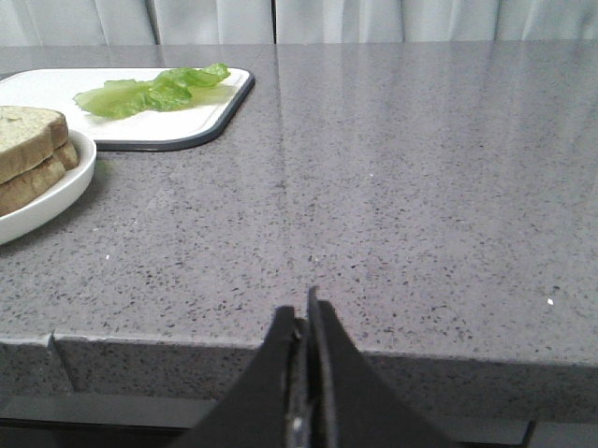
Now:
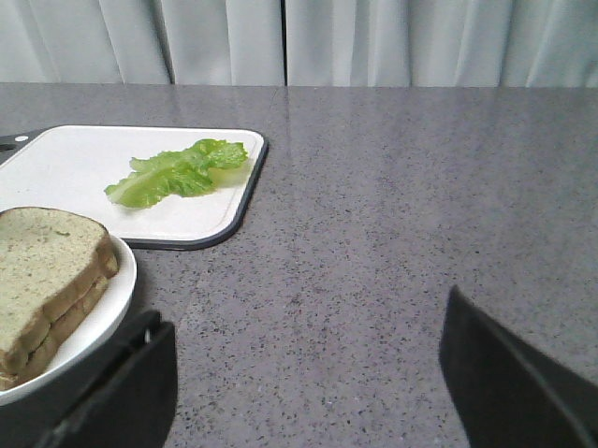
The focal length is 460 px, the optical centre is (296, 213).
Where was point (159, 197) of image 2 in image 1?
[133, 111]
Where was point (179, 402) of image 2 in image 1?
[140, 263]
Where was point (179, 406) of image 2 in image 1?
[140, 266]
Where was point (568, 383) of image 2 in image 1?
on the gripper
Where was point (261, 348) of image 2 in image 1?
[240, 220]
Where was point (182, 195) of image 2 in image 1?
[159, 110]
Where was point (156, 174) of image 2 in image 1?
[132, 90]
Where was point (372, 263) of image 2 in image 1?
[366, 157]
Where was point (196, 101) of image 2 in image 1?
[180, 54]
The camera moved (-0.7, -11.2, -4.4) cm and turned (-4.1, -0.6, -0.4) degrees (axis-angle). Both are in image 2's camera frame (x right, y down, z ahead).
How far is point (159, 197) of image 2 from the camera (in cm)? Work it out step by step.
In image 1: (133, 111)
Lens distortion: small
Corrected for the turn = (133, 111) rotated by (4.1, 0.6, 0.4) degrees = (136, 75)
Shift in y = 75 - 197 = -122 px
Pixels from centre = 75 - 213 = -138 px
Depth = (focal length * move down - pixels from centre * move ahead) / shift = (460 * (-11.2) - (-138) * (-4.4)) / (-122) = (-5152 - 607.2) / (-122) = -5759.2 / (-122) = 47.2 cm
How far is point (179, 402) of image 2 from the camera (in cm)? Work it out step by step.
In image 1: (140, 263)
Lens distortion: small
Corrected for the turn = (140, 263) rotated by (4.1, 0.6, 0.4) degrees = (146, 229)
Shift in y = 229 - 402 = -173 px
Pixels from centre = 229 - 213 = 16 px
Depth = (focal length * move down - pixels from centre * move ahead) / shift = (460 * (-11.2) - 16 * (-4.4)) / (-173) = (-5152 - (-70.4)) / (-173) = -5081.6 / (-173) = 29.4 cm
